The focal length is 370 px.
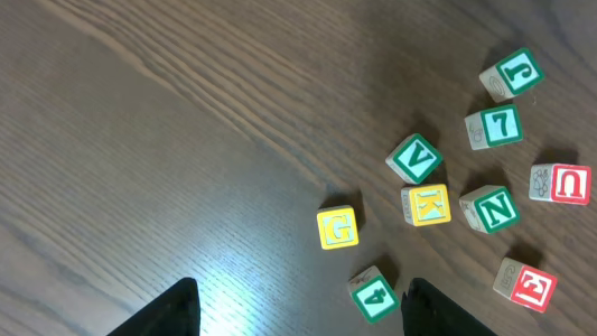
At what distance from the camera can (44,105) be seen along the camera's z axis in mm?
338

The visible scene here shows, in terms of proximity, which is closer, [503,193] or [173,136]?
[503,193]

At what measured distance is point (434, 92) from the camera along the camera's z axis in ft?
1.059

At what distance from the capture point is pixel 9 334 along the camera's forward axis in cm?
33.4

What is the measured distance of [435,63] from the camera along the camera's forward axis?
1.062 ft

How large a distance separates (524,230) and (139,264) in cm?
34.5

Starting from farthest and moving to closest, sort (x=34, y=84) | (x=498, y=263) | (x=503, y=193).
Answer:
1. (x=34, y=84)
2. (x=498, y=263)
3. (x=503, y=193)

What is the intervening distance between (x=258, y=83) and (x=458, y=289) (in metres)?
0.255

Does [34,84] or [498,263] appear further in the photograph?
[34,84]

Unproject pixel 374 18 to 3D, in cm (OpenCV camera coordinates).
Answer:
(6.8, -13.4, 32.7)

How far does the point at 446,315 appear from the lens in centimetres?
7.2

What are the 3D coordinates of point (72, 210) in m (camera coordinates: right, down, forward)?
(-0.210, 0.039, 0.334)

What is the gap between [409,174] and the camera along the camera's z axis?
11.48 inches

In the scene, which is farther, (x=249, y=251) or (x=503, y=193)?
(x=249, y=251)

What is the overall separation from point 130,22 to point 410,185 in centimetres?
29.7

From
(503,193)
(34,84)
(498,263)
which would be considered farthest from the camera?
(34,84)

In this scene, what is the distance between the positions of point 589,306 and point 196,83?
398 millimetres

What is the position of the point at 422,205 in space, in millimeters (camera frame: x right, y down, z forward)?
(99, 30, 290)

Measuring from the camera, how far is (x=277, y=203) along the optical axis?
0.326 m

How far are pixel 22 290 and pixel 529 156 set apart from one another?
1.563ft

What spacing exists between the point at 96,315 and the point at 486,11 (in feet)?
1.469

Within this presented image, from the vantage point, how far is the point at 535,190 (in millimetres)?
307

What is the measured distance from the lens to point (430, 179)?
0.320 metres
